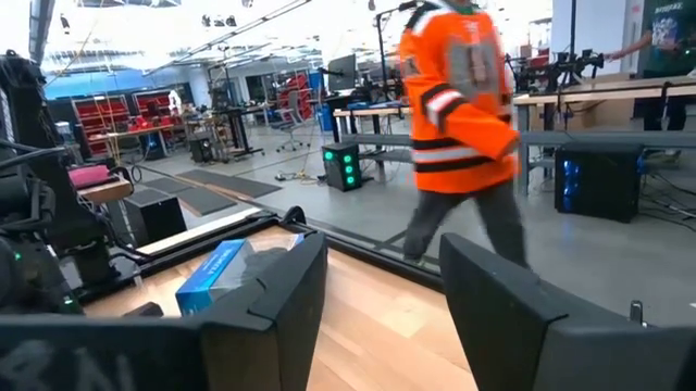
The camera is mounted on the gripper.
1. Estimate the distance from the camera to pixel [604, 314]. [cm] Answer in a sentence.
It's roughly 6.1 centimetres from the lens.
2. Estimate the distance from the camera to pixel [256, 324]. [cm] Answer in a sentence.
It's roughly 5.7 centimetres from the lens.
3. Estimate the distance from the camera to pixel [281, 276]. [cm] Answer in a sentence.
It's roughly 7.5 centimetres from the lens.
